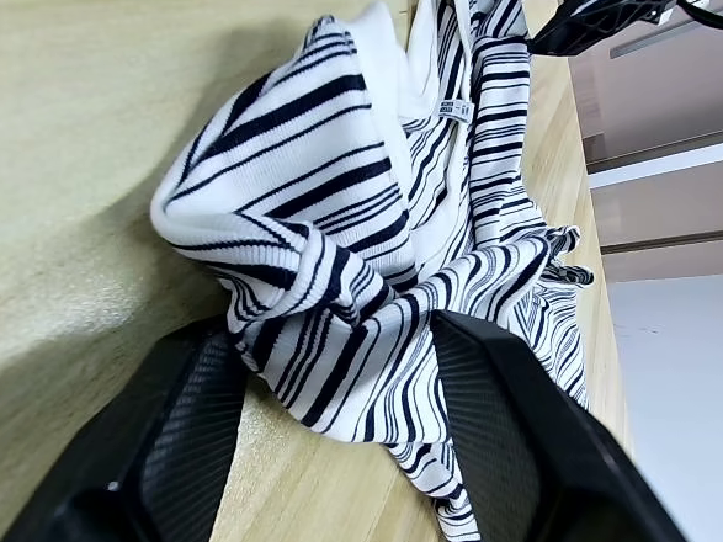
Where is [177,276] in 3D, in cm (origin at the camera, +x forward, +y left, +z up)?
(8.2, 4.1, -0.1)

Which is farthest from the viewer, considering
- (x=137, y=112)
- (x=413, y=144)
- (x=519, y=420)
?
(x=413, y=144)

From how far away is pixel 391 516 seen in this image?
0.490 feet

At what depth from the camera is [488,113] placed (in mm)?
211

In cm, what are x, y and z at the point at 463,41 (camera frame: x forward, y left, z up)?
(20.2, -5.2, 11.7)

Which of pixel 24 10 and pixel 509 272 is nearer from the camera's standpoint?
pixel 24 10

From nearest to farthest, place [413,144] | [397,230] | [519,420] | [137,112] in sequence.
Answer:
[519,420] < [137,112] < [397,230] < [413,144]

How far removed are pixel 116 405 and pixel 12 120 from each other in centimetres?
5.4

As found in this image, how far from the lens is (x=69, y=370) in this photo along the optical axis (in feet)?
0.222

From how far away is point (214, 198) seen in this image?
7.8 cm

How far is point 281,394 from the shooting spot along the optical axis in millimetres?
91

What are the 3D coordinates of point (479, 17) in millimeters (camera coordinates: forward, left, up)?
(218, -65, 139)

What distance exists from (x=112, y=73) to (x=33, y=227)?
36mm

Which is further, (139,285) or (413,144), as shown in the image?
(413,144)

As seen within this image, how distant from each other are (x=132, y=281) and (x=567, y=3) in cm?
26.5

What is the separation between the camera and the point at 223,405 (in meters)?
0.077

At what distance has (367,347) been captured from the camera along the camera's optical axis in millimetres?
91

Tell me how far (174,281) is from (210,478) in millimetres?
42

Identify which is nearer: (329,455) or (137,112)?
(137,112)

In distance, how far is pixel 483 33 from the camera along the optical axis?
219 mm

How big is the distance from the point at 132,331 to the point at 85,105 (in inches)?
1.79

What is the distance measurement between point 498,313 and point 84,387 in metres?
0.155

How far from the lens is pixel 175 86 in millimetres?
87
